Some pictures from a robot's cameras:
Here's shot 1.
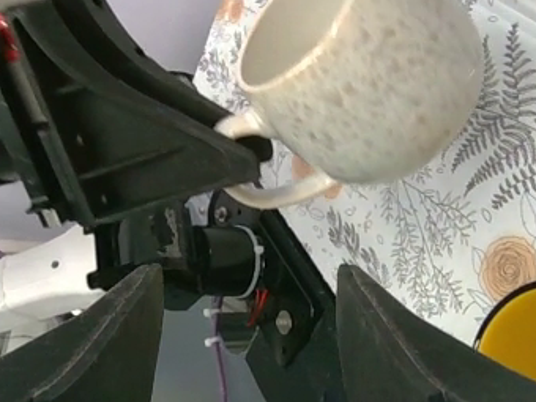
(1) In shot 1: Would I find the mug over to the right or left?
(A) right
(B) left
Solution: (A) right
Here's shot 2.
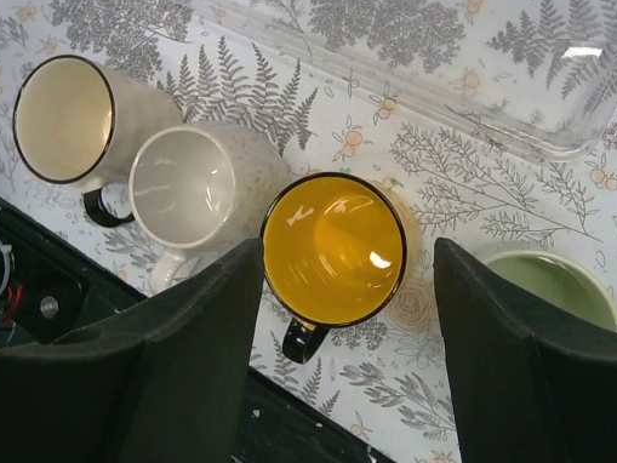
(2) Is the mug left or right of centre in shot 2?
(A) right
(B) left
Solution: (B) left
